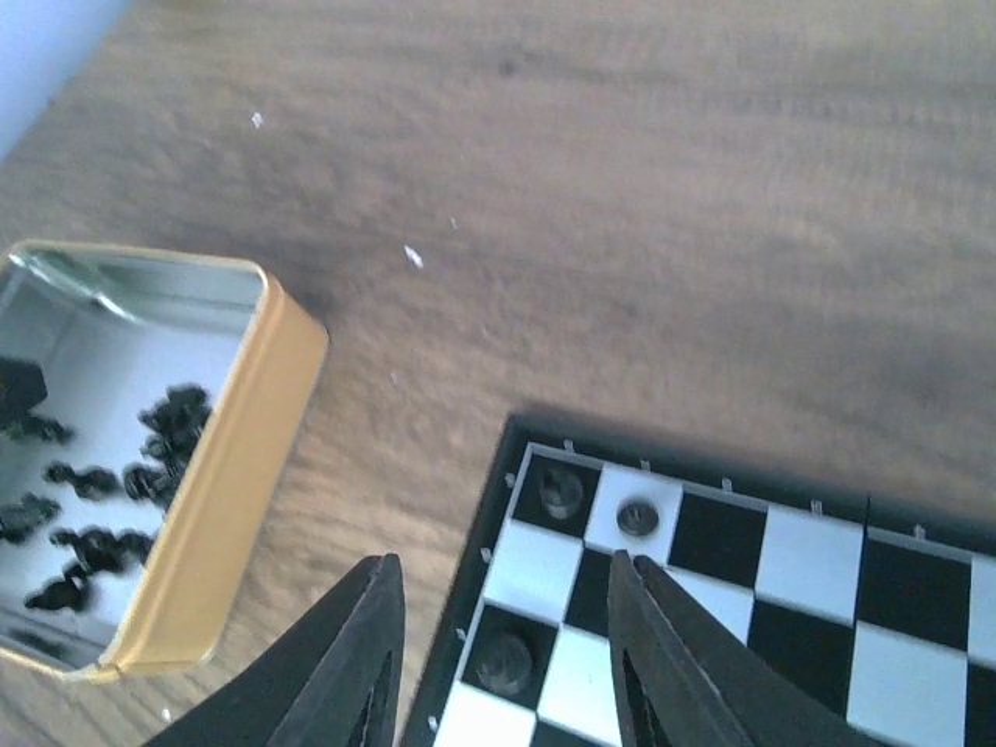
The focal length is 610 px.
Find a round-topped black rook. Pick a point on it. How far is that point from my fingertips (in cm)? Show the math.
Where the fingertips would meet: pixel (505, 592), depth ≈ 9.5 cm
Round-topped black rook: pixel (503, 669), depth ≈ 22.3 cm
Forward = object depth - fingertip depth = 22.3 - 9.5 = 12.8 cm
Right of the fingertips ≈ 0.2 cm
Down from the fingertips ≈ 7.5 cm
Total distance = √(forward² + right² + down²) = √(12.8² + 0.2² + 7.5²) = 14.8 cm
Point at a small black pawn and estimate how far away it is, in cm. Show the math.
Pixel: (562, 490)
Edge pixels: (561, 467), (561, 519)
Size in the image = 519 - 467 = 52 px
True size ≈ 2.1 cm
Distance from the camera = focal length × true size / size in the image = 610 × 2.1 / 52 = 24.6 cm
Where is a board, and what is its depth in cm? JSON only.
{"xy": [862, 592], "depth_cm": 20.7}
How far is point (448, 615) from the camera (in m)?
0.237
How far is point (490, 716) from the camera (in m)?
0.219
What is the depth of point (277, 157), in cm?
39.4
